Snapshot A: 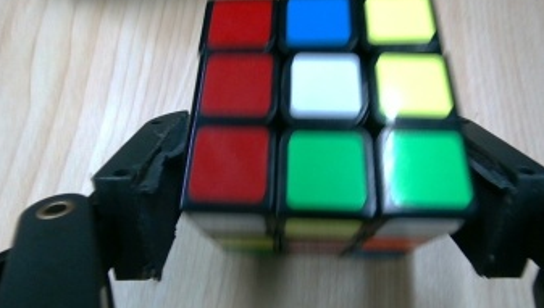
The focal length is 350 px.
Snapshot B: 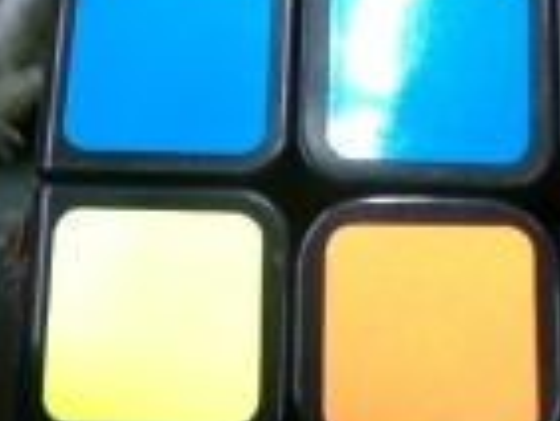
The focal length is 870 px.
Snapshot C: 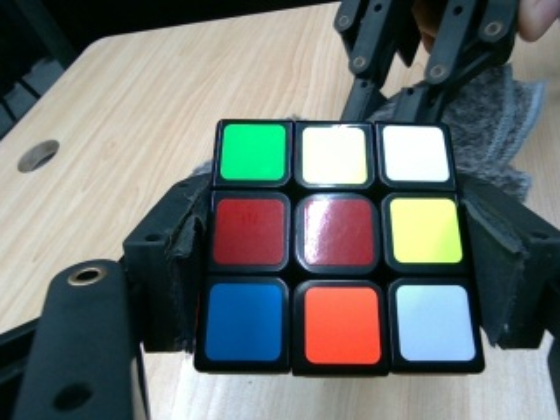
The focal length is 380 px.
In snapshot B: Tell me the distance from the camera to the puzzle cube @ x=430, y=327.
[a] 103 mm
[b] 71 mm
[b]
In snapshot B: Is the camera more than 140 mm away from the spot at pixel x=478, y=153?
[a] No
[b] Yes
[a]
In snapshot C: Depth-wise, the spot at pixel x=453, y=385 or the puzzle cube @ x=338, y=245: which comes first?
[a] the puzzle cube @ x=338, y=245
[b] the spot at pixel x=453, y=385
[a]
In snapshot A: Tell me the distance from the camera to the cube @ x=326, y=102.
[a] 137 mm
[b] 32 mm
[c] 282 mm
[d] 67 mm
[d]
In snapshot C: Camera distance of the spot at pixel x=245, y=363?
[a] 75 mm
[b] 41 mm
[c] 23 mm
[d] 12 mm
[a]
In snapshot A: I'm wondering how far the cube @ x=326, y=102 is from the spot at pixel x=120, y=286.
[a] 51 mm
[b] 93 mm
[b]
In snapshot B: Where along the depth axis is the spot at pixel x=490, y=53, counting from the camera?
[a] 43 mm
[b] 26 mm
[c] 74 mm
[c]
